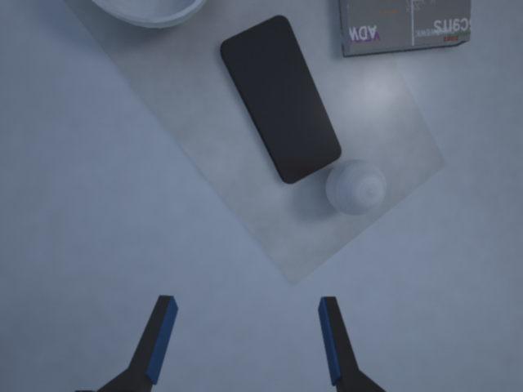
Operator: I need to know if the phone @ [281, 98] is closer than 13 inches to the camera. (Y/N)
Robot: Y.
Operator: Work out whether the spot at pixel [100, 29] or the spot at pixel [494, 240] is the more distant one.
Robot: The spot at pixel [494, 240].
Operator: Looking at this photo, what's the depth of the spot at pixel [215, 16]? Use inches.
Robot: 8.8 inches.
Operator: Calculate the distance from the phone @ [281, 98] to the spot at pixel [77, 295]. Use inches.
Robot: 11.2 inches.
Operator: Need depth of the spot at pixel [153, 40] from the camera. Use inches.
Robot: 8.6 inches.
